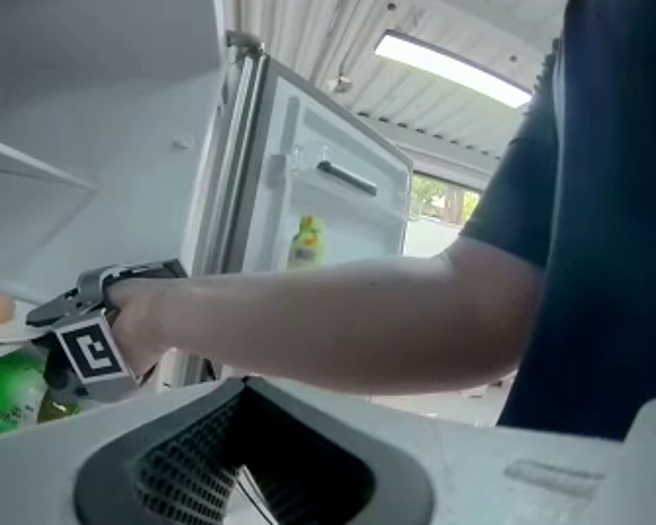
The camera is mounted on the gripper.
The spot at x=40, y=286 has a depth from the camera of 11.9 in.
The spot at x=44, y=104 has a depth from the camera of 11.2 in.
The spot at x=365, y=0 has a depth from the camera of 64.4 in.
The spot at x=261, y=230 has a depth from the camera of 16.1 in.
